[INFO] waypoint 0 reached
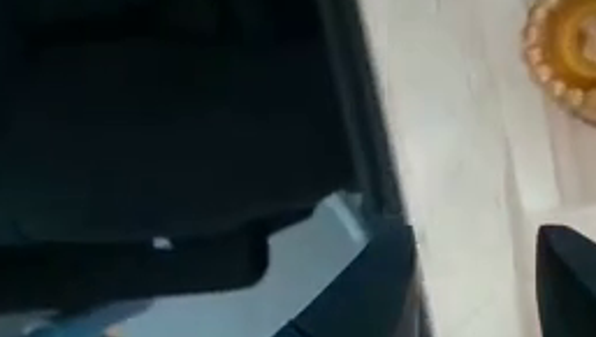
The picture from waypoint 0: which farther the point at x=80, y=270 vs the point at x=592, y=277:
The point at x=80, y=270
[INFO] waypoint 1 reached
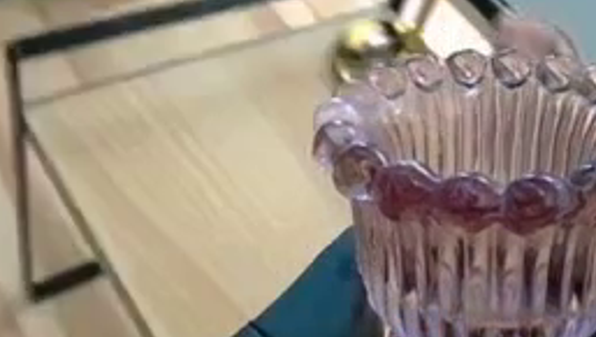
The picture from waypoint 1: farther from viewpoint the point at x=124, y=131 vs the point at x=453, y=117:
The point at x=124, y=131
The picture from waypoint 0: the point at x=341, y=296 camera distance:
8 cm
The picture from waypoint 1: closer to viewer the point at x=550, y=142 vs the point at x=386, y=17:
The point at x=550, y=142
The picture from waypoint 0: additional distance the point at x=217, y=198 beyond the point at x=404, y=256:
60 cm
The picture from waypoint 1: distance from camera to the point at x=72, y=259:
44 cm
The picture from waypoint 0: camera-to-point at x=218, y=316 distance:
151 cm
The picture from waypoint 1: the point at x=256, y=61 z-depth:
36 cm
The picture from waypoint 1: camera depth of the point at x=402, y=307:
8 cm
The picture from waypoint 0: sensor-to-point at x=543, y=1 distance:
21 cm
